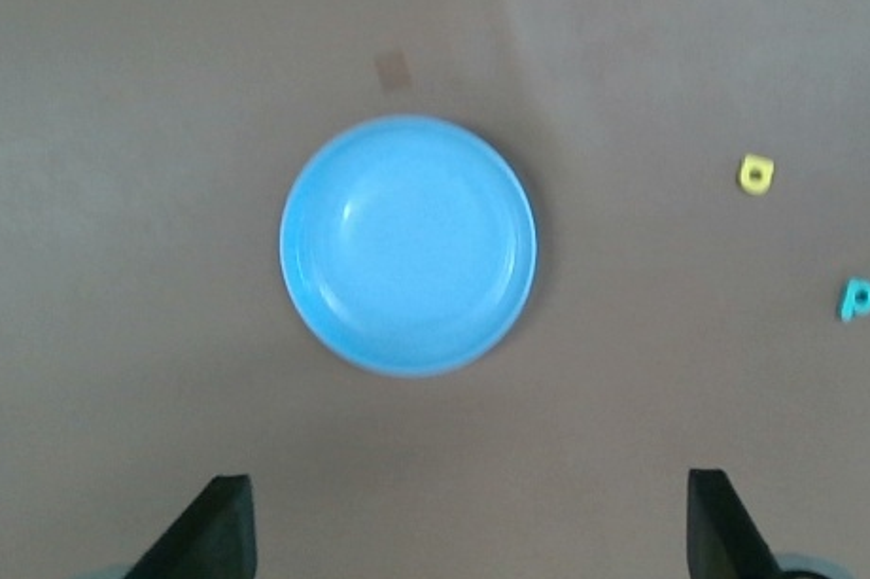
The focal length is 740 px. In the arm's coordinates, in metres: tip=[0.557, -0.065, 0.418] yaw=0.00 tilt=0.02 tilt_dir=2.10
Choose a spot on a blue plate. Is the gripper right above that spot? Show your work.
Blue plate: pixel (407, 233)
Where the gripper would land: (513, 250)
Gap right in the image ≈ -0.084 m
Gap up in the image ≈ 0.015 m
Image right, in the arm's axes = (cos(yaw), sin(yaw)) = (cos(0.00), sin(0.00)) = (1.000, 0.000)
Image up, in the arm's axes = (-sin(yaw), cos(yaw)) = (0.000, 1.000)
Move = gap right × image right + gap up × image up = -0.084 × (1.000, 0.000) + 0.015 × (0.000, 1.000) = (-0.084, 0.015) m
Goal = tip + move = (0.557, -0.065) + (-0.084, 0.015) = (0.473, -0.050) m
Length of the move = √((-0.084)² + 0.015²) = 0.085 m
Lined up (within 0.02 m)? 0.085 ≥ 0.02, so no
